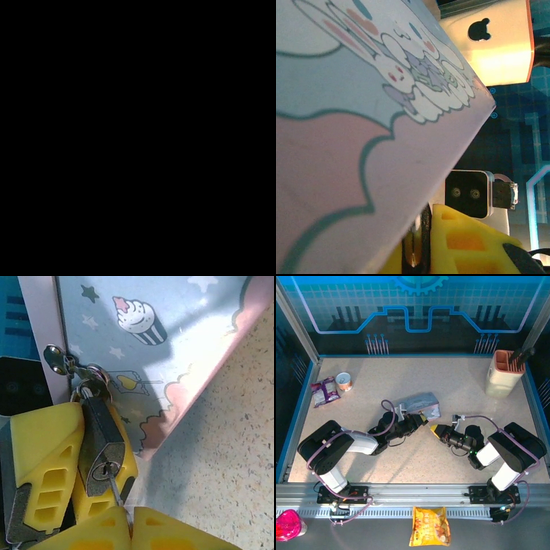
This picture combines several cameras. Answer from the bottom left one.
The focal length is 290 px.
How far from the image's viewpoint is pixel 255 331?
0.625ft

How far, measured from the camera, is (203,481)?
0.252m

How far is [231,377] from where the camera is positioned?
0.217 metres

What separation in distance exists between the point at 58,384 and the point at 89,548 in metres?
0.090

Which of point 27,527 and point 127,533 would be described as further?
point 27,527

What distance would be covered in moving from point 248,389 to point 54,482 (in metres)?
0.141

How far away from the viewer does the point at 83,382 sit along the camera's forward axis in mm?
128

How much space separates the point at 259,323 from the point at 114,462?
5.47 inches

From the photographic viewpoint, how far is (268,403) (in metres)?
0.175

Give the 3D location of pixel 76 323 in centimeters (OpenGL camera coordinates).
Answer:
(-2.3, 3.3, -10.6)

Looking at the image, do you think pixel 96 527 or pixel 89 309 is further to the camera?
pixel 89 309

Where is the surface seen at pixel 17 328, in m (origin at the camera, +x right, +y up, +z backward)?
(-0.318, 0.225, -0.746)

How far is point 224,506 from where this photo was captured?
0.215m

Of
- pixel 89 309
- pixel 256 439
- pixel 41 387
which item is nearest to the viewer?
pixel 89 309

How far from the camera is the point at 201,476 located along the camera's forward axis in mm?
254

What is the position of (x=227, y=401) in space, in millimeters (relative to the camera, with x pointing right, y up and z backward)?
(69, 9, -220)

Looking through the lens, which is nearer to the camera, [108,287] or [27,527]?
[108,287]

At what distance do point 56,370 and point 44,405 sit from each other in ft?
0.254

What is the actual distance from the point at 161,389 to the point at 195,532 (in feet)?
0.182

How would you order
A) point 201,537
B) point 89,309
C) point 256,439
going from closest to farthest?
point 201,537 → point 89,309 → point 256,439

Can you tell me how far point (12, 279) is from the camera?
754 mm

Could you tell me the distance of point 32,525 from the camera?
131mm
